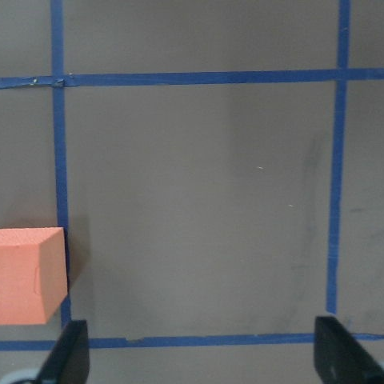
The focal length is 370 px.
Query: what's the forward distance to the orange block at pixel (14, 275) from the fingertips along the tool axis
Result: 11.1cm.
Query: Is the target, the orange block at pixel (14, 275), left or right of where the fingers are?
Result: Left.
